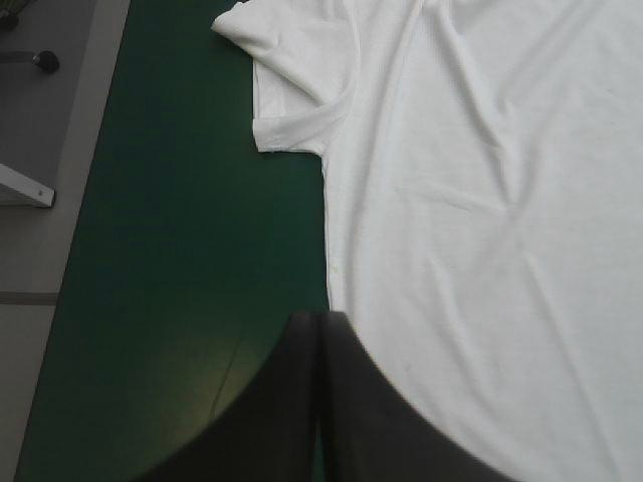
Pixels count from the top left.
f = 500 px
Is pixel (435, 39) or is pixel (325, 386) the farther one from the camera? pixel (435, 39)
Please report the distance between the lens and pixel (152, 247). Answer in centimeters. 43.0
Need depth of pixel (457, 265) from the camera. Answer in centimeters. 37.1
